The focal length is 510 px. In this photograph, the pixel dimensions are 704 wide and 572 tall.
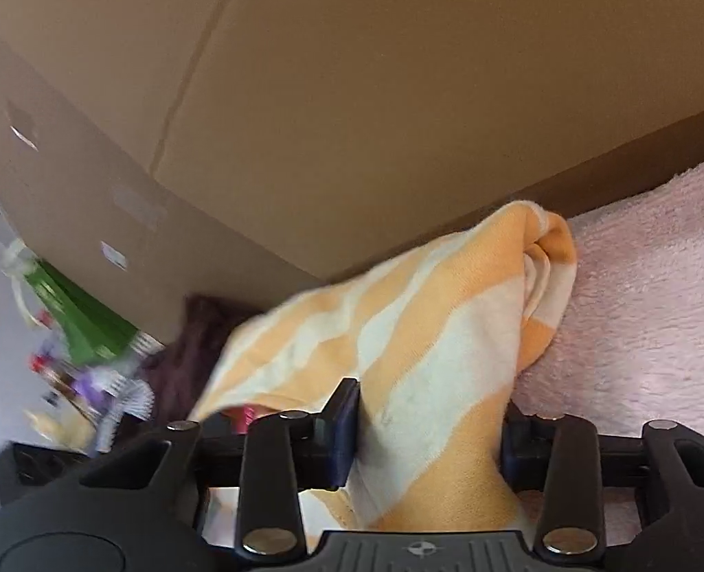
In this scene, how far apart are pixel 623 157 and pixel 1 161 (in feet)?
2.400

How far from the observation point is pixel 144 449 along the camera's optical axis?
0.082m

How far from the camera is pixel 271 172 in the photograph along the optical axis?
0.900 feet

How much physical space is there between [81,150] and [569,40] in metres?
0.453

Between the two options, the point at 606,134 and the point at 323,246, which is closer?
the point at 606,134

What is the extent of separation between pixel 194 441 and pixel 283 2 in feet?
0.513

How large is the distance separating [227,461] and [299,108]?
0.173 meters

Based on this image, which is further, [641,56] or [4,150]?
[4,150]

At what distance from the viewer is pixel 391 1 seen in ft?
0.494

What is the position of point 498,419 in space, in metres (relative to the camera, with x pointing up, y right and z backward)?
(-0.028, 0.030, -0.101)

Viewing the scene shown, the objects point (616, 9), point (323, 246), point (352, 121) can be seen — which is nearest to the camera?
point (616, 9)

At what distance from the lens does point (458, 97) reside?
0.178 metres

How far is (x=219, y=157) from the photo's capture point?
0.282 meters

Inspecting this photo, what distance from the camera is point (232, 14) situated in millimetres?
182

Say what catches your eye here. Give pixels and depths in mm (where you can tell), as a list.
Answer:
- box (419, 27): 157 mm
- cloth (439, 350)

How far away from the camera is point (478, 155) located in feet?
0.658

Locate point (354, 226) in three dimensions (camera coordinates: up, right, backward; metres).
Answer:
(0.034, 0.001, -0.288)

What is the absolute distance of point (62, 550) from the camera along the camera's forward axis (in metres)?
0.053
